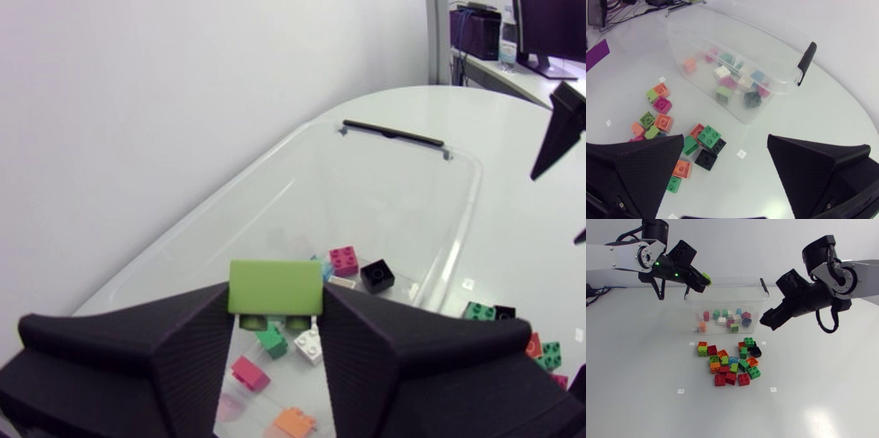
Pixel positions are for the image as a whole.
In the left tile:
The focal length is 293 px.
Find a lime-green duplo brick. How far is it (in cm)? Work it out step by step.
Position in the image: (275, 286)
Edges: (228, 287), (321, 289)
Size in the image = √((321 − 228)² + (289 − 287)²) = 93 px
Actual size ≈ 3.0 cm
Depth = focal length × actual size ÷ size in the image = 293 × 3.0 ÷ 93 = 9.5 cm
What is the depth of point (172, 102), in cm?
44.2
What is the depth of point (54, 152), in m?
0.322
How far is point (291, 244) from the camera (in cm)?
32.0
